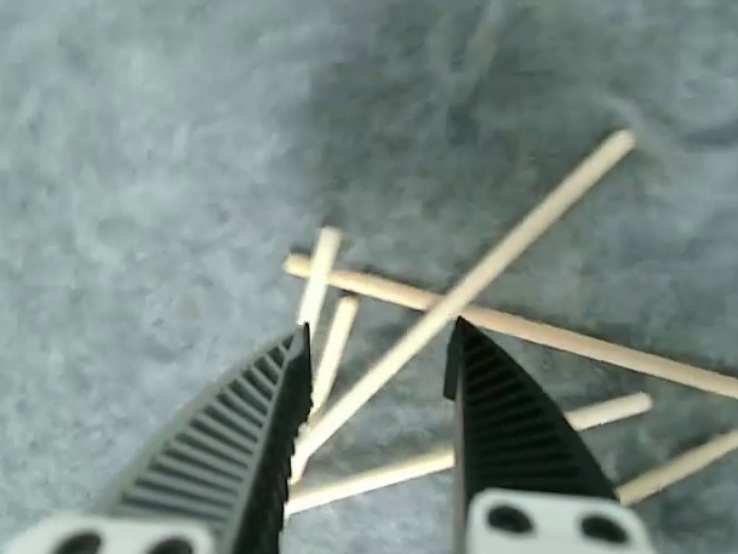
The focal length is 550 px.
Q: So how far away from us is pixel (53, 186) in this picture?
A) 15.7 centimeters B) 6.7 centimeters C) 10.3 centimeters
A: A) 15.7 centimeters
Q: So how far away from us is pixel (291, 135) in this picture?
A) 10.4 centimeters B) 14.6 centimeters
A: B) 14.6 centimeters
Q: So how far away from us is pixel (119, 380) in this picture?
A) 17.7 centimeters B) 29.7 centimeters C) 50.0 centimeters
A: A) 17.7 centimeters
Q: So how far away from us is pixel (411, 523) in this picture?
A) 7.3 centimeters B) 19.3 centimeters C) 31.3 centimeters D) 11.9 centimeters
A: B) 19.3 centimeters
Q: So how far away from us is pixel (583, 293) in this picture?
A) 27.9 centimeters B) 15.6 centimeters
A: B) 15.6 centimeters
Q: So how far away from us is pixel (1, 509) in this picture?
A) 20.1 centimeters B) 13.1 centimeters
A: A) 20.1 centimeters
